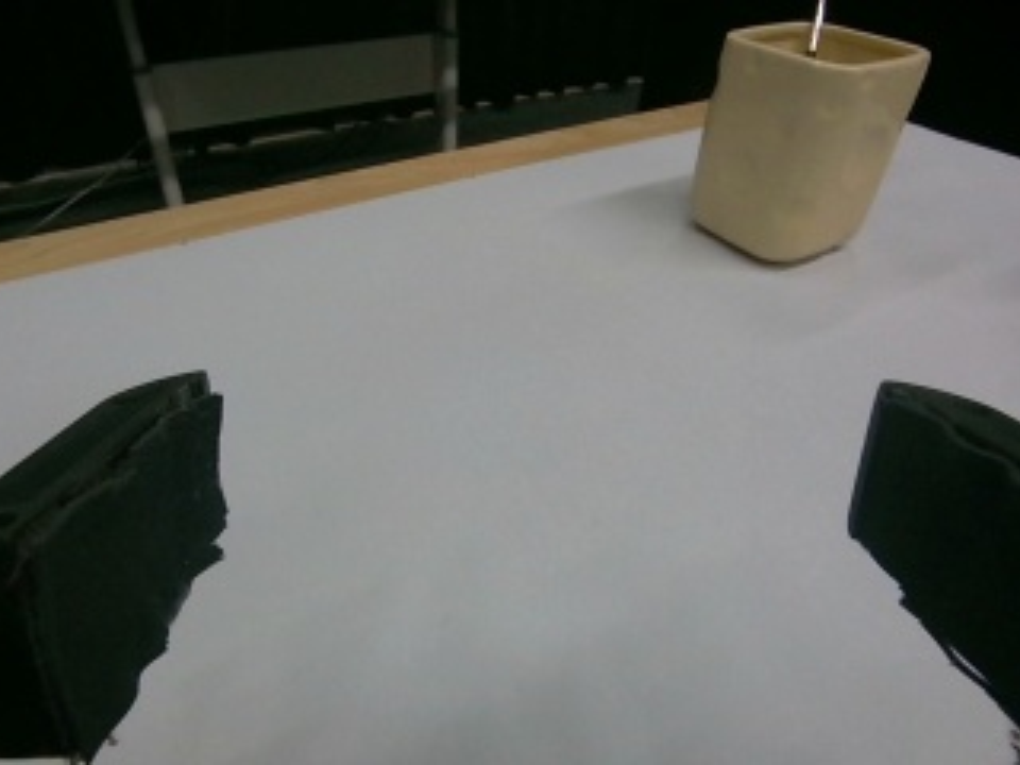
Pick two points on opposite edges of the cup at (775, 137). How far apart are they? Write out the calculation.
Actual size ≈ 9.9 cm
Opposite edges: (708, 121), (888, 164)
Size in pixels = √((888 - 708)² + (164 - 121)²) = 185 px
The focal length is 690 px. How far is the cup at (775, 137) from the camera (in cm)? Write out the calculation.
Distance = focal length · actual size / size in pixels = 690 · 9.9 / 185 = 36.9 cm
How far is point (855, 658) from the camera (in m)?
0.21
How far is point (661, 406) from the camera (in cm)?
30.1
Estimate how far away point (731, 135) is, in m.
0.38
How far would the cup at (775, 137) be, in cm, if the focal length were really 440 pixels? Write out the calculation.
Distance = focal length · actual size / size in pixels = 440 · 9.9 / 185 = 23.5 cm
